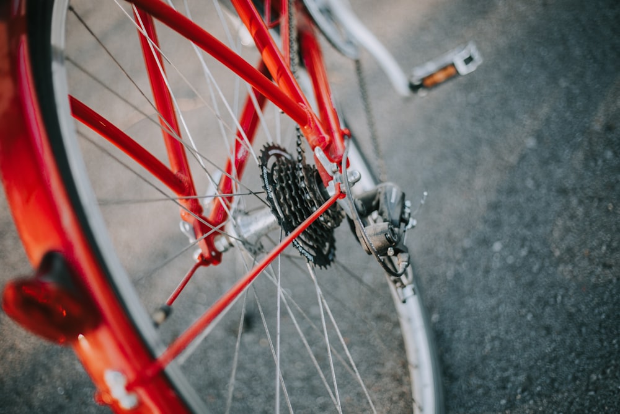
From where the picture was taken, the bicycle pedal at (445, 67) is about 0.622 metres away.
